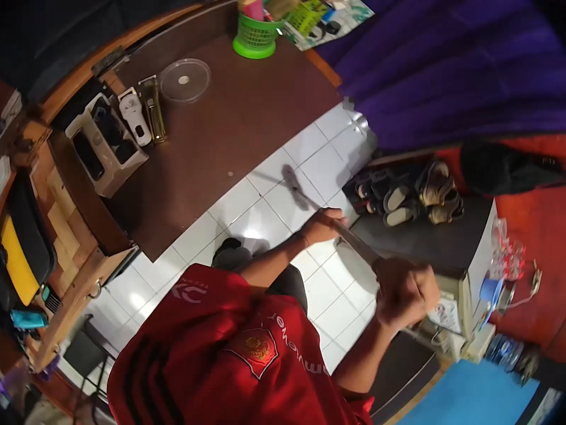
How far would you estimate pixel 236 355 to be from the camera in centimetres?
17.1

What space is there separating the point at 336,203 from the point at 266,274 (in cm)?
110.9

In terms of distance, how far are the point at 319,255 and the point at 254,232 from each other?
17.64 inches

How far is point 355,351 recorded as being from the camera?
27.7 cm

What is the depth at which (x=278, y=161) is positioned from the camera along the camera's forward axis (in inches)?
51.98

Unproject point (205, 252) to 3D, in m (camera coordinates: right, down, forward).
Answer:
(-0.454, 0.235, 1.200)

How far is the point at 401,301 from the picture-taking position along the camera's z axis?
18.0 cm

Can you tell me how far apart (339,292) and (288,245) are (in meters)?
1.123

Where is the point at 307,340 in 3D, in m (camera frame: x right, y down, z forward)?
(0.046, 0.231, 0.345)

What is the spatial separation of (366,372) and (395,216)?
89.9 cm

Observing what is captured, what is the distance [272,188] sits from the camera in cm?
130.3

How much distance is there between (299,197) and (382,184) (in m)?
0.491

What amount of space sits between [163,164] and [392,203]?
3.120 ft

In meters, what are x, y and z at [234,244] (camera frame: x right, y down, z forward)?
(-0.281, 0.185, 1.222)

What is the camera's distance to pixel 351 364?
0.271 metres

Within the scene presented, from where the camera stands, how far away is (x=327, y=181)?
1421mm

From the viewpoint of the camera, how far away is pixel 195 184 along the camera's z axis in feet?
1.464

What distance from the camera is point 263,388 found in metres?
0.156
